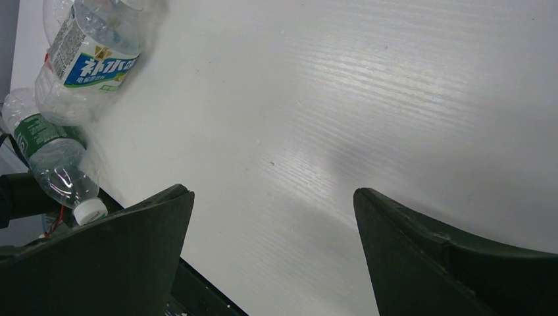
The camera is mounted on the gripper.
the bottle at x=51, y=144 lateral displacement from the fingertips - 28.2 centimetres to the left
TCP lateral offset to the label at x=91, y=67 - 19.3 centimetres to the left
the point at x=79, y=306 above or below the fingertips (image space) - below
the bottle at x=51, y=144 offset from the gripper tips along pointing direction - 15.7 centimetres
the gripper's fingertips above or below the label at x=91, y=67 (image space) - below
